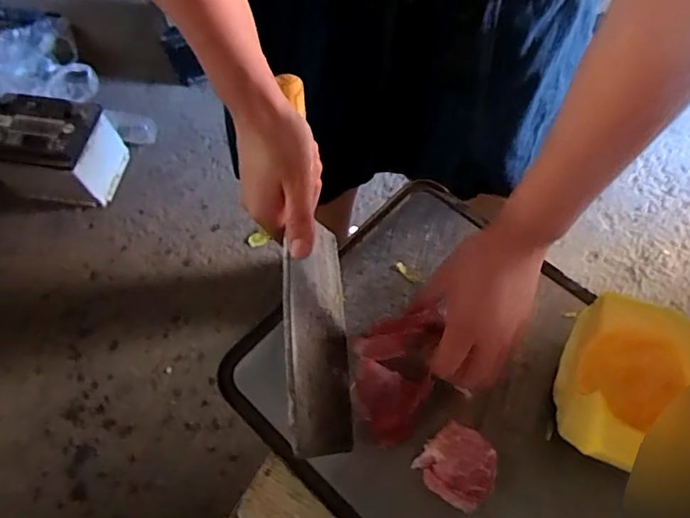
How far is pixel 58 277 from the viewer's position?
1.086 meters

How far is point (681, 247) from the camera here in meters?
1.097

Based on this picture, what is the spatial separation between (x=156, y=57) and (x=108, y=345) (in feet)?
3.204

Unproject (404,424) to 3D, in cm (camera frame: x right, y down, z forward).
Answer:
(4.9, 13.6, 41.9)

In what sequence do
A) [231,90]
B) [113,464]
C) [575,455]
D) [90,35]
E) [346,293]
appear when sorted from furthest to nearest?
[90,35] → [113,464] → [346,293] → [575,455] → [231,90]

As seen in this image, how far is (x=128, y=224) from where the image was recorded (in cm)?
115.8

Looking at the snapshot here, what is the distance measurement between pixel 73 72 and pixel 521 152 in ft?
3.774

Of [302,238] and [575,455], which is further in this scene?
[575,455]

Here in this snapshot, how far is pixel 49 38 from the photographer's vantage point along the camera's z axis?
1.400m

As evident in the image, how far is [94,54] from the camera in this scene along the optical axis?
1.499m

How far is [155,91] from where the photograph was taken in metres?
1.364

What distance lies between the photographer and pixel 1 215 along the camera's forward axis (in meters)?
1.220

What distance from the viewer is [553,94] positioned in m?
0.627

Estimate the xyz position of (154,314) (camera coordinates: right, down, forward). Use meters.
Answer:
(-0.395, 0.114, 1.054)

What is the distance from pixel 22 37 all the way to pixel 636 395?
5.325 feet

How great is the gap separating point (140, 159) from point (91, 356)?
0.496 meters

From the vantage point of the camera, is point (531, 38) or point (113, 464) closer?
point (531, 38)

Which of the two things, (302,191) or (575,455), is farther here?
(575,455)

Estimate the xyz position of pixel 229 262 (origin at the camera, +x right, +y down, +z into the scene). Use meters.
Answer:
(-0.253, 0.009, 1.116)

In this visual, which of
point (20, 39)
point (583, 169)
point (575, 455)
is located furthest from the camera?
point (20, 39)

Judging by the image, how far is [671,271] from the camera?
107.4 centimetres

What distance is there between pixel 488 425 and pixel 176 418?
69.9cm

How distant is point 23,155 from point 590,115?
1.101m
